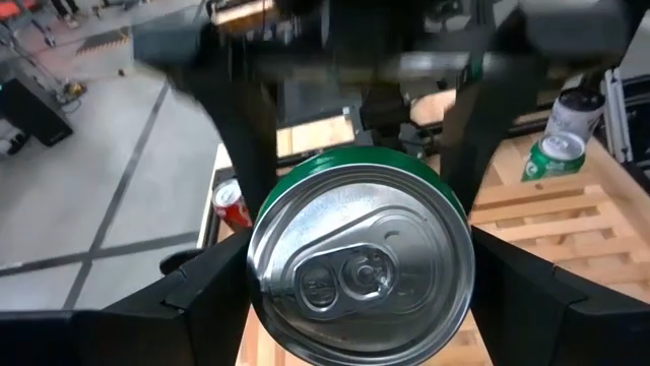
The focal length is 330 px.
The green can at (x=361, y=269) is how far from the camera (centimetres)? 8.4 centimetres.
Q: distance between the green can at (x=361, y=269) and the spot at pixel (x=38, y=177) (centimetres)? 339.2 centimetres.
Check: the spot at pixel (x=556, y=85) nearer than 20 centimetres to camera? Yes.
